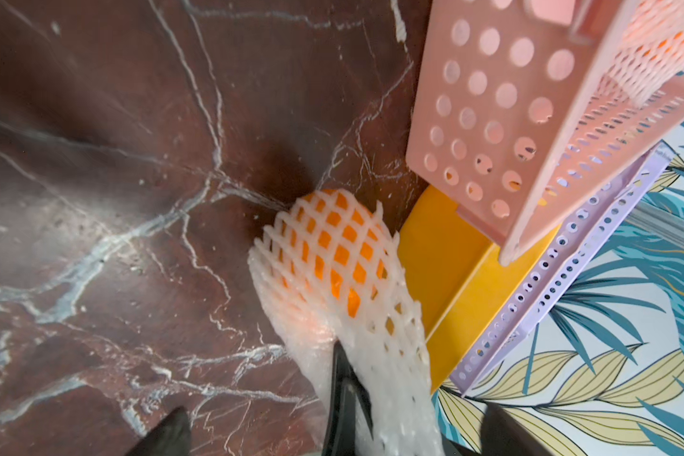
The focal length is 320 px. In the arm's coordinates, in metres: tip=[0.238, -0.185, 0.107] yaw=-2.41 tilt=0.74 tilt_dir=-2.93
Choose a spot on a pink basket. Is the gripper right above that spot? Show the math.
Pink basket: pixel (512, 145)
Where the gripper would land: (208, 237)
Error right in the picture: about 0.109 m
Error up in the picture: about 0.036 m
Picture right, in the arm's axes = (cos(yaw), sin(yaw)) = (cos(-2.41), sin(-2.41)) = (-0.744, -0.668)
Picture up, in the arm's axes = (-sin(yaw), cos(yaw)) = (0.668, -0.744)
Move = error right * picture right + error up * picture up = 0.109 * (-0.744, -0.668) + 0.036 * (0.668, -0.744) = (-0.057, -0.100) m
New position = tip + move = (0.238, -0.185) + (-0.057, -0.100) = (0.181, -0.285) m
Length of the move = sqrt((-0.057)^2 + (-0.100)^2) = 0.115 m
Lined up (within 0.02 m)? 0.115 >= 0.02, so no
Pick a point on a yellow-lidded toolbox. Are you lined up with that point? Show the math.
Yellow-lidded toolbox: pixel (461, 285)
Where the gripper would land: (208, 237)
Error right in the picture: about 0.114 m
Error up in the picture: about -0.057 m
Picture right, in the arm's axes = (cos(yaw), sin(yaw)) = (cos(-2.41), sin(-2.41)) = (-0.744, -0.668)
Picture up, in the arm's axes = (-sin(yaw), cos(yaw)) = (0.668, -0.744)
Move = error right * picture right + error up * picture up = 0.114 * (-0.744, -0.668) + (-0.057) * (0.668, -0.744) = (-0.123, -0.034) m
New position = tip + move = (0.238, -0.185) + (-0.123, -0.034) = (0.115, -0.219) m
Length of the move = sqrt((-0.123)^2 + (-0.034)^2) = 0.128 m
Lined up (within 0.02 m)? 0.128 >= 0.02, so no
